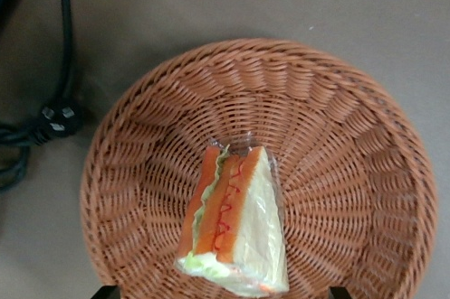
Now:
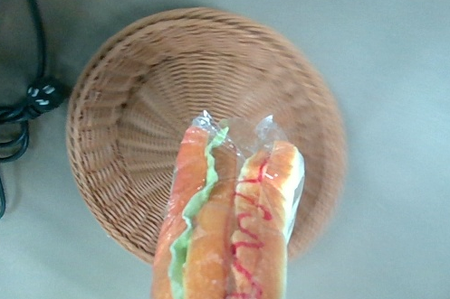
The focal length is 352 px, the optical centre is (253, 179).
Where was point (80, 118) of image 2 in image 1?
[105, 154]
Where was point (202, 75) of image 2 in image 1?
[264, 120]
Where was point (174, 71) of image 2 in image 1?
[230, 111]
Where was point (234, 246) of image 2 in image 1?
moved
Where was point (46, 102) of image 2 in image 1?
[61, 127]
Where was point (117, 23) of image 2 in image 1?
[167, 46]
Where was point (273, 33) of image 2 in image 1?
[375, 84]
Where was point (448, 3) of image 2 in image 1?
out of view
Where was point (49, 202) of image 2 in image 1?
[36, 249]
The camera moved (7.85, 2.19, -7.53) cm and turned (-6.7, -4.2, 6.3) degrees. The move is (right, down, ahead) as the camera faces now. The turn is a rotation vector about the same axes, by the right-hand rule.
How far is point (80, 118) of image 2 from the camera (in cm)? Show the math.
In image 1: (105, 154)
Lens distortion: small
With the camera's turn undone = (105, 154) rotated by (6.7, 4.2, -6.3) degrees = (129, 128)
Shift in x = 129 - 80 = 49 px
Pixels from centre = 129 - 253 = -124 px
Depth = (focal length * move right - pixels from centre * move ahead) / shift = (352 * 7.85 - (-124) * (-7.53)) / 49 = (2763.2 - 933.72) / 49 = 1829.48 / 49 = 37.3 cm
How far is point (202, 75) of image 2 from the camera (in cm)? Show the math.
In image 1: (264, 120)
Lens distortion: small
With the camera's turn undone = (264, 120) rotated by (6.7, 4.2, -6.3) degrees = (281, 74)
Shift in x = 281 - 202 = 79 px
Pixels from centre = 281 - 253 = 28 px
Depth = (focal length * move right - pixels from centre * move ahead) / shift = (352 * 7.85 - 28 * (-7.53)) / 79 = (2763.2 - (-210.84)) / 79 = 2974.04 / 79 = 37.6 cm
